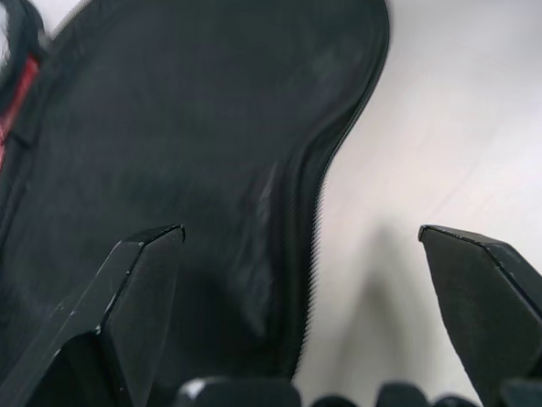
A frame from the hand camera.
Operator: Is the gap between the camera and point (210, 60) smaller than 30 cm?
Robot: yes
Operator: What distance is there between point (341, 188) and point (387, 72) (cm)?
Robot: 6.4 cm
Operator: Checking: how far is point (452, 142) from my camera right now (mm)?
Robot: 142 mm
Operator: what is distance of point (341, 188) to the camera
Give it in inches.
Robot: 5.4 in
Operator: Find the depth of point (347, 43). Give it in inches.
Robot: 6.5 in
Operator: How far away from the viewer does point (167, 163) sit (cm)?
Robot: 15.4 cm
